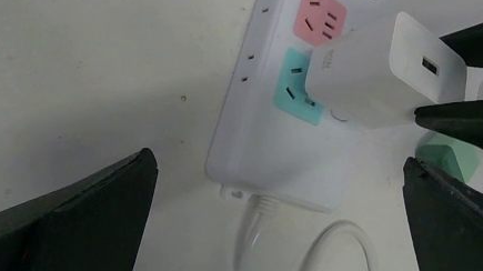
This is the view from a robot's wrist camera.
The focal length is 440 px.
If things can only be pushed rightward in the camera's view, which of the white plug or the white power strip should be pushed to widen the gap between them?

the white plug

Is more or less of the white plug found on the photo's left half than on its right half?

less

